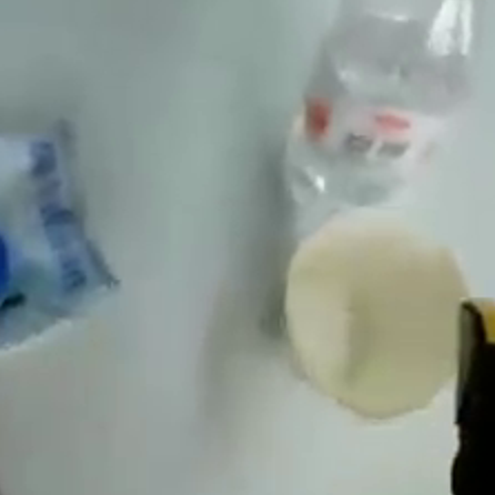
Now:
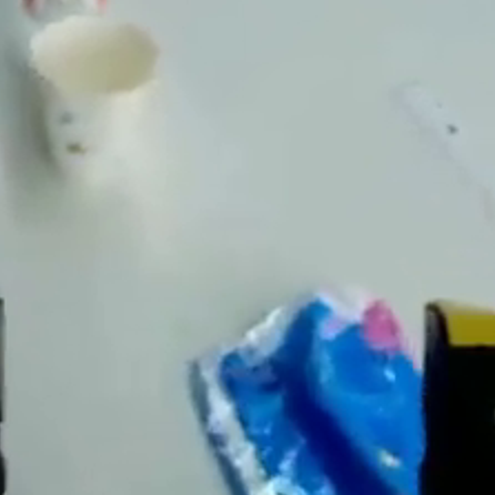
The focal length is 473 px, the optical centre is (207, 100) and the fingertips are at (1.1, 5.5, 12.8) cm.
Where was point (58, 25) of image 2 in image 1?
[350, 218]
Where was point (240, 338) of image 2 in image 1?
out of view
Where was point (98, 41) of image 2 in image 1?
[391, 264]
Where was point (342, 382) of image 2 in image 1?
out of view
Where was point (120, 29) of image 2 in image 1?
[428, 259]
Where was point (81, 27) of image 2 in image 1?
[378, 237]
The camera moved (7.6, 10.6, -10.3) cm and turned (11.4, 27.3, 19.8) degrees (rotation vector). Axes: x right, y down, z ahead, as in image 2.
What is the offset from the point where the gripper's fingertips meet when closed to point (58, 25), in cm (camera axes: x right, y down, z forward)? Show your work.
Match in image 1: (350, 218)
Lens distortion: noticeable, but triangulation still works here
With the camera's turn undone = (350, 218) rotated by (-11.4, -27.3, -19.8) degrees = (174, 297)
Parallax in y = 297 − 25 = 272 px
Pixels from centre = 297 − 100 = 197 px
Depth = (focal length × move down − pixels from centre × move ahead) ÷ parallax = (473 × 10.6 − 197 × (-10.3)) ÷ 272 = (5013.8 − (-2029.1)) ÷ 272 = 7042.9 ÷ 272 = 25.9 cm
Right of the camera ≈ -8.5 cm
Down from the camera ≈ -4.3 cm
Offset = (right, down, depth) − fingertips = (-8.5, -4.3, 25.9) − (1.1, 5.5, 12.8) = (-9.6, -9.8, 13.1) cm
Between the fingers? no
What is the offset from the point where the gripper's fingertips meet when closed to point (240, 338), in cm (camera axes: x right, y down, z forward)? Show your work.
Match in image 1: out of view, so can't triangulate
Depth ≈ 19.6 cm
Right of the camera ≈ 1.5 cm
Down from the camera ≈ 10.9 cm
Offset = (right, down, depth) − fingertips = (1.5, 10.9, 19.6) − (1.1, 5.5, 12.8) = (0.4, 5.4, 6.8) cm
Between the fingers? no
